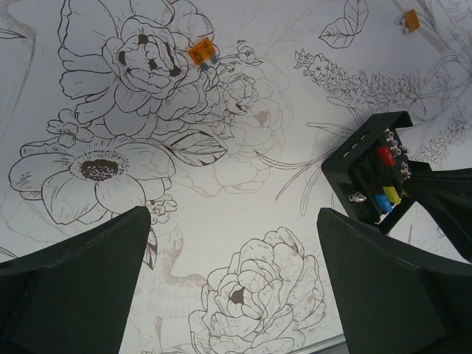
**Does the white flower-printed table cover seen at (115,125) appear on the left or right relative to the tool tip?**
The answer is left.

**How far is the white flower-printed table cover seen at (115,125) from where the picture was taken?**
19.5 cm.

